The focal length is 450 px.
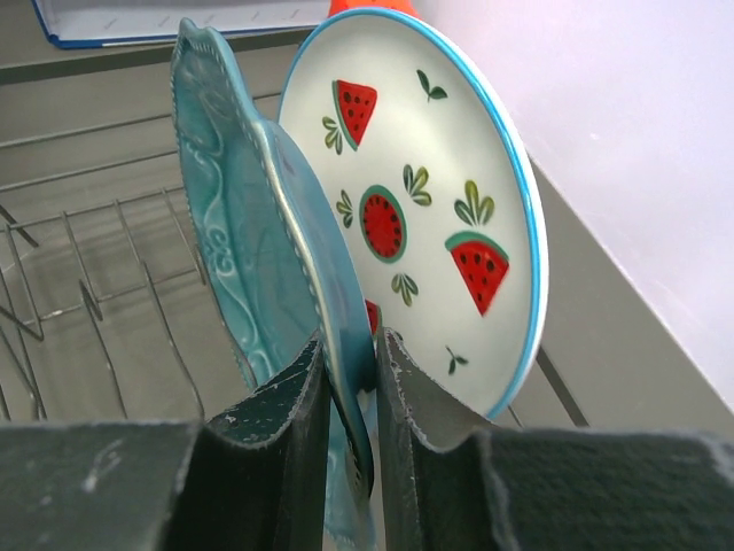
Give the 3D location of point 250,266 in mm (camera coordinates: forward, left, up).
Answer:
(238, 62, 7)

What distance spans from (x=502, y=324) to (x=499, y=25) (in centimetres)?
34.7

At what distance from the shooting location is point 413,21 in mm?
170

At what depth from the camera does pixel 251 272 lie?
0.24m

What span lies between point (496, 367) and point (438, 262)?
53 millimetres

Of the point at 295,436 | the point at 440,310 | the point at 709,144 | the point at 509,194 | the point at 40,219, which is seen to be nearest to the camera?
the point at 295,436

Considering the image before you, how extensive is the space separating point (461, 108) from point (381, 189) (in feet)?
0.22

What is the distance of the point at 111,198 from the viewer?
0.31 m

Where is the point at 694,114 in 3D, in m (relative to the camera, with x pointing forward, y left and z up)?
(0.320, -0.236, 0.119)

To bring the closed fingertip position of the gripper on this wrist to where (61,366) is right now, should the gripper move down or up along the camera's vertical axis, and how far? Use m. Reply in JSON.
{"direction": "down", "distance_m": 0.032}

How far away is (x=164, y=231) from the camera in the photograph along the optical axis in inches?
12.28

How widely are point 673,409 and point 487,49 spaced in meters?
0.36

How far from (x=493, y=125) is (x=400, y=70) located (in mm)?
55

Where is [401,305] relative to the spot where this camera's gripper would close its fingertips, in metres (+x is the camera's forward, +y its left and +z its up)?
(0.094, -0.023, 0.006)

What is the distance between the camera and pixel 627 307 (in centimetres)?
40.0

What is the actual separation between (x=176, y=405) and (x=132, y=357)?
0.133 ft

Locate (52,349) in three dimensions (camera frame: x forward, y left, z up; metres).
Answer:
(0.266, 0.188, -0.042)

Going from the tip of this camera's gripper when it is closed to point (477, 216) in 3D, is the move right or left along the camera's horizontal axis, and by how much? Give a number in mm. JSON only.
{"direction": "right", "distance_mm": 48}

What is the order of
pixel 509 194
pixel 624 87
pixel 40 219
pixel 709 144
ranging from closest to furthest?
pixel 509 194 → pixel 40 219 → pixel 709 144 → pixel 624 87

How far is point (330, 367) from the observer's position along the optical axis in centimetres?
11.2

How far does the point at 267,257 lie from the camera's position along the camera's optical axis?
0.723ft

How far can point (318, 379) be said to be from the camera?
10.2 centimetres

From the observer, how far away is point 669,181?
353 mm

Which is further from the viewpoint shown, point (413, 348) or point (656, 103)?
point (656, 103)

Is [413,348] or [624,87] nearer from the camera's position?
[413,348]

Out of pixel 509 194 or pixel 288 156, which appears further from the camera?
pixel 509 194

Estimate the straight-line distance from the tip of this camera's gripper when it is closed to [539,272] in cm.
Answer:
7.0
